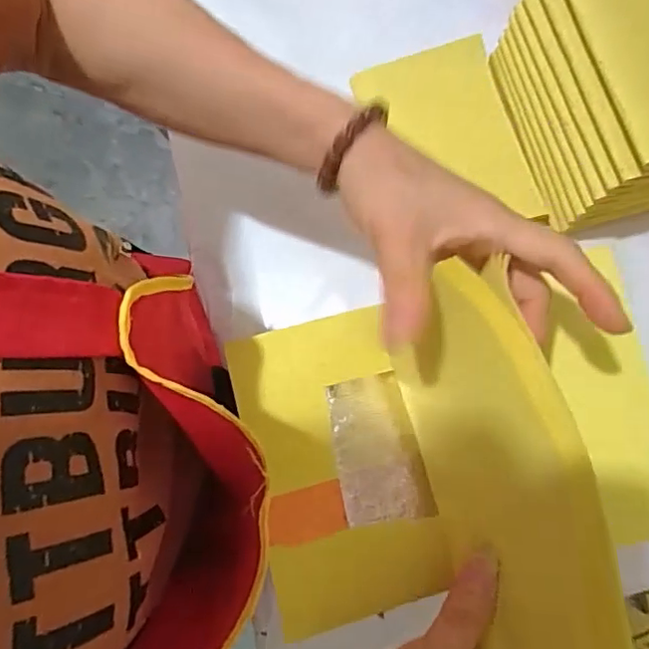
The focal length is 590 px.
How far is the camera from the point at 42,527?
178mm

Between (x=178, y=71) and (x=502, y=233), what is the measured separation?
0.173 meters

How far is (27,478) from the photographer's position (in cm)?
17.8

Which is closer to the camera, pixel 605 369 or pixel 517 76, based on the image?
pixel 605 369

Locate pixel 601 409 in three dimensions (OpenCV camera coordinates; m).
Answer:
(0.155, 0.047, 0.320)

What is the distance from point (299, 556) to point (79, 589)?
14.7 centimetres

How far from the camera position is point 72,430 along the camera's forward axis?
193 millimetres

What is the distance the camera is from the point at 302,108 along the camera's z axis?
274mm

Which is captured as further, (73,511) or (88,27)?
(88,27)

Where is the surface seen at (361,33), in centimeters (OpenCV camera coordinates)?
(3.7, -27.9, 55.0)

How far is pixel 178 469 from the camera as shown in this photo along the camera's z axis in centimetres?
26.9

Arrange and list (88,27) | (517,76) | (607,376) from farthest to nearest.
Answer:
1. (517,76)
2. (607,376)
3. (88,27)

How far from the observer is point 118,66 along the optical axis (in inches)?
11.61

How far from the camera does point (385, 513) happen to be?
321mm

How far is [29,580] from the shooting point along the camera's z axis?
0.171 m

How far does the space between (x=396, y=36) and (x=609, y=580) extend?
503mm

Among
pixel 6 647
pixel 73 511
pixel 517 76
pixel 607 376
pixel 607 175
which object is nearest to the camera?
pixel 6 647

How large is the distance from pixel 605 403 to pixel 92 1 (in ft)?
1.094

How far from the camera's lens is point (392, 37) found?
21.51 inches

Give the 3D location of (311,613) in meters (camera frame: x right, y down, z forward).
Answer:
(-0.006, 0.147, 0.306)

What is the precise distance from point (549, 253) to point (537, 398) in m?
0.062

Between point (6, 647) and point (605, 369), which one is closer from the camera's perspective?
point (6, 647)

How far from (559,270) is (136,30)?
0.225 metres
